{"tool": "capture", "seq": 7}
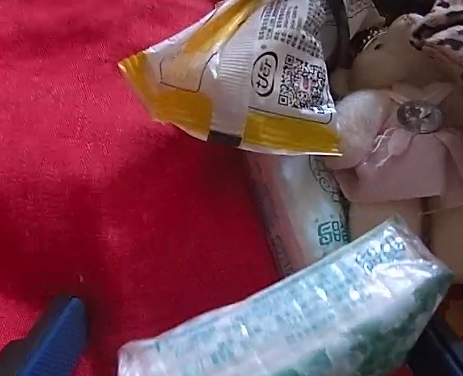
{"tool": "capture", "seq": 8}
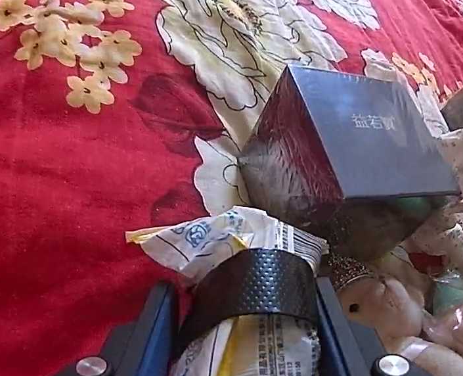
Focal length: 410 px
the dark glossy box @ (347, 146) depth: 0.159 m.
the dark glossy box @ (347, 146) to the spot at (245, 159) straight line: 0.072 m.
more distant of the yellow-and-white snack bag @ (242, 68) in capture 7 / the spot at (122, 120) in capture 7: The spot at (122, 120) in capture 7.
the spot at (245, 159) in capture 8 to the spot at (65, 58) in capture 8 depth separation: 0.032 m.
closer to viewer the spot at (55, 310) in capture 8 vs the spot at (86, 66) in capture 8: The spot at (55, 310) in capture 8.
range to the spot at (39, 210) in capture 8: 0.148 m.
